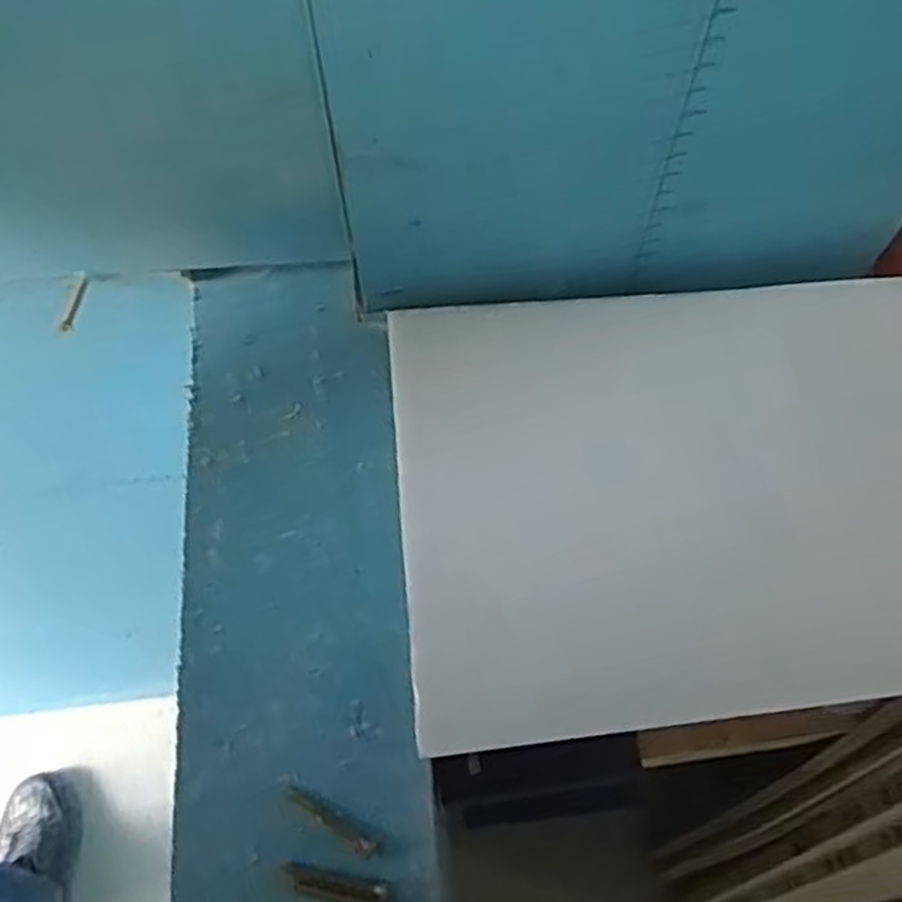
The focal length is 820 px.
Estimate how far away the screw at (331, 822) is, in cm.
29.2
